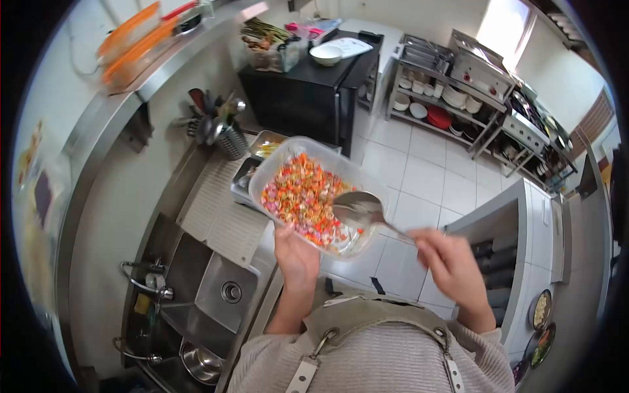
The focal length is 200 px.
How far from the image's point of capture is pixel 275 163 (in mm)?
336

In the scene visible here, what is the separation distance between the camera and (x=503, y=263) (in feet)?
2.814

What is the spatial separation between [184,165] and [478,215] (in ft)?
5.458

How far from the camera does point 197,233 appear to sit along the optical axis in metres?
0.677

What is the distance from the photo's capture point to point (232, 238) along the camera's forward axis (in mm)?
681

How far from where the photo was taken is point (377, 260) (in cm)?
134.4

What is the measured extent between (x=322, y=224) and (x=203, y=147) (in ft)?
2.437

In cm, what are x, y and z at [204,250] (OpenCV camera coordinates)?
(-60.7, 29.6, 91.5)

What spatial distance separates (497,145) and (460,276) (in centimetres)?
210.5

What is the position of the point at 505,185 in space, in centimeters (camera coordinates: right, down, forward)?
(206.4, -10.8, 149.8)

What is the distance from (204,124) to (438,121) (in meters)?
1.947

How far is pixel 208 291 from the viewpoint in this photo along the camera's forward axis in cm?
86.4

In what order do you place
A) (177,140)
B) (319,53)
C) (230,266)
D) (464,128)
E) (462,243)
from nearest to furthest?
1. (462,243)
2. (319,53)
3. (177,140)
4. (230,266)
5. (464,128)

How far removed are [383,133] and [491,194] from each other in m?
1.326

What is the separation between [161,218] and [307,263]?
2.340 feet

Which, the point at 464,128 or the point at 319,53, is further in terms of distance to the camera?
the point at 464,128

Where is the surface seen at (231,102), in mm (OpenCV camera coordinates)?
(-321, -339, 631)

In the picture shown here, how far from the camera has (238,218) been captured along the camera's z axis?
71.1 centimetres

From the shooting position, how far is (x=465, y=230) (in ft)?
3.683

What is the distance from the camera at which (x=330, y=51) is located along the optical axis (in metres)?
0.556

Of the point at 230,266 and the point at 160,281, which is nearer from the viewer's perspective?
the point at 160,281

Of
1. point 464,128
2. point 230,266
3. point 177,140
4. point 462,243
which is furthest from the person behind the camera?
point 464,128

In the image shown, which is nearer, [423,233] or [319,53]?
[423,233]
